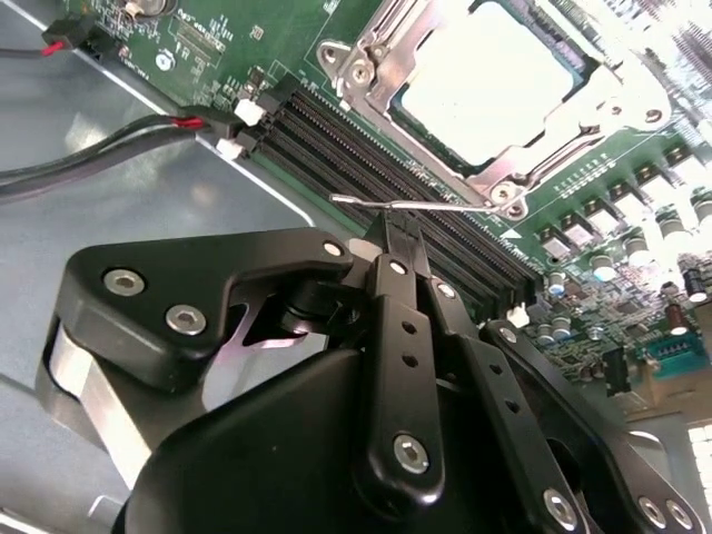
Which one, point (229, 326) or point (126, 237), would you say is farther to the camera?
point (126, 237)

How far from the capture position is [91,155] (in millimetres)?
135

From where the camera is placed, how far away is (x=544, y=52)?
129mm

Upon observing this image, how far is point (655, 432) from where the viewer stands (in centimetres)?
19.9

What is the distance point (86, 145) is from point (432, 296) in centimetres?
13.7

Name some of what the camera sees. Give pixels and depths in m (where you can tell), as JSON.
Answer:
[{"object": "cpu cover", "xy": [384, 62], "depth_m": 0.145}, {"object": "thin wire locking lever", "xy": [445, 206]}]

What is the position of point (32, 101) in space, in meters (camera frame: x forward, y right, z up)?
(0.156, -0.115, 0.058)

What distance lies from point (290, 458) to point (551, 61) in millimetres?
130

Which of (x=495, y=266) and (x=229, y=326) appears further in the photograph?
(x=495, y=266)

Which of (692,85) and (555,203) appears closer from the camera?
(692,85)

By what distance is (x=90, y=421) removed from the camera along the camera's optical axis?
0.076 metres

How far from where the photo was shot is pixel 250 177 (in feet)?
0.644

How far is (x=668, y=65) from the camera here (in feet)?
0.423

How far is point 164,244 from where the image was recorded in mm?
86

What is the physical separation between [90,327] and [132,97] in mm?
147

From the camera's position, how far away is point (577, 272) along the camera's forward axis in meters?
0.192

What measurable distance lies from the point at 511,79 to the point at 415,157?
47mm

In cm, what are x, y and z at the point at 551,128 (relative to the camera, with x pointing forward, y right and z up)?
(14.5, 6.5, 4.5)
